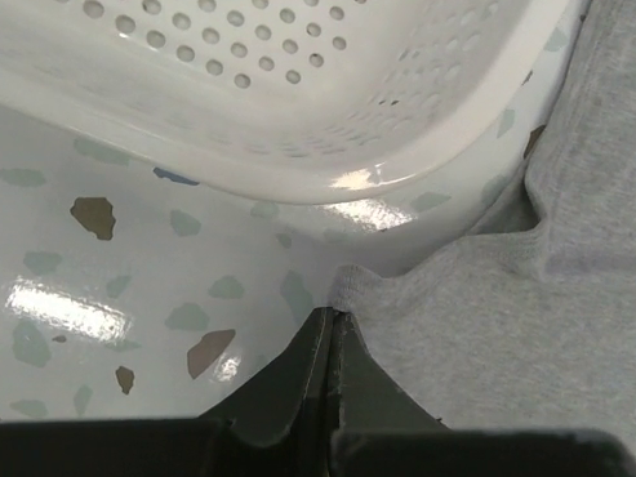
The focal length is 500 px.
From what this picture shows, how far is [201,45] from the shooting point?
204mm

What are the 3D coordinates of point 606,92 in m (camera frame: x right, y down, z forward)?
(0.144, -0.073, 0.238)

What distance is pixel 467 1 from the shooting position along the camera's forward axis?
6.81 inches

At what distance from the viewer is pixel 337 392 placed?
0.09 meters

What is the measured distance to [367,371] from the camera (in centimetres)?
9.6

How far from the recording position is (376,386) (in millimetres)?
89

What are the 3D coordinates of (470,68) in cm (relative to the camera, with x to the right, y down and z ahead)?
(4.6, -5.1, 14.8)

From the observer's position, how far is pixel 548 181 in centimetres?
24.0

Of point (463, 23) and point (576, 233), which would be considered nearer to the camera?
point (463, 23)

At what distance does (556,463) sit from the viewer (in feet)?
0.10

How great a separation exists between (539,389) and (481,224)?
0.10 metres

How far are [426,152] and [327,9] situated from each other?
4.11 inches

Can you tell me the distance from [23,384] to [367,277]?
149 mm

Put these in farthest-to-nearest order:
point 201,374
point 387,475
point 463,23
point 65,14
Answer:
point 201,374 > point 65,14 > point 463,23 > point 387,475

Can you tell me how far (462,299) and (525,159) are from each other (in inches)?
2.97

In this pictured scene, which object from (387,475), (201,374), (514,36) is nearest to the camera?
(387,475)

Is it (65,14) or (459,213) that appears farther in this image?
(459,213)

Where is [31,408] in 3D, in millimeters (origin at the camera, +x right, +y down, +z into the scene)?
(-119, 71, 219)

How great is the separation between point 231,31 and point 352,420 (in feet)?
0.57

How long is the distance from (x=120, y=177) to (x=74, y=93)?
91mm

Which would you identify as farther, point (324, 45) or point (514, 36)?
point (324, 45)

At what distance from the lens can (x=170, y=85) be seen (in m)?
0.20

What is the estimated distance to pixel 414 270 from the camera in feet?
0.74
